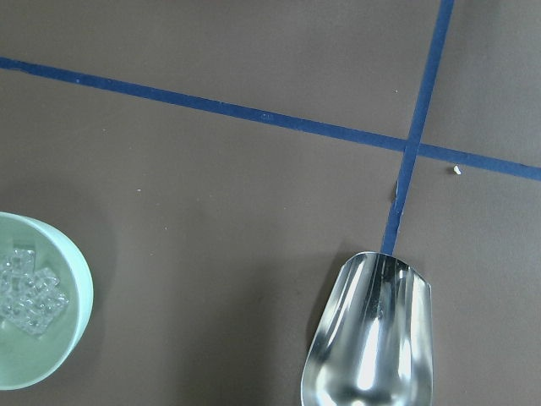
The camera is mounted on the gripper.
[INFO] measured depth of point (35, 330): 33.5 cm.
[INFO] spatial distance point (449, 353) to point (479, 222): 11.2 cm.
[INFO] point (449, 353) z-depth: 32.3 cm.
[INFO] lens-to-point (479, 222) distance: 31.5 cm.
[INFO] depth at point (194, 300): 33.8 cm.
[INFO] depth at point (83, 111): 33.9 cm.
